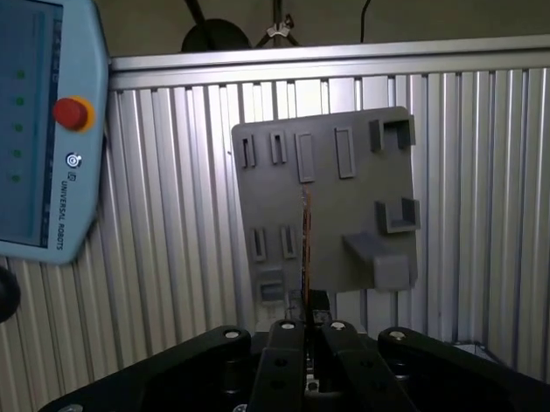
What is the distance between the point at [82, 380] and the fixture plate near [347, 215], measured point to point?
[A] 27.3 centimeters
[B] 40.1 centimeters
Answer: B
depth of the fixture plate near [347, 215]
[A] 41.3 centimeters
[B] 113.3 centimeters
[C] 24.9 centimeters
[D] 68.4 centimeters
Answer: A
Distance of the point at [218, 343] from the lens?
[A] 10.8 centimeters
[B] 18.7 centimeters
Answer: A
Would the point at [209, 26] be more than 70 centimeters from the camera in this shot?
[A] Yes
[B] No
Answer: A
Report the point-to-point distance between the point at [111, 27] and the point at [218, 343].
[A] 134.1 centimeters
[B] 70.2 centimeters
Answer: A
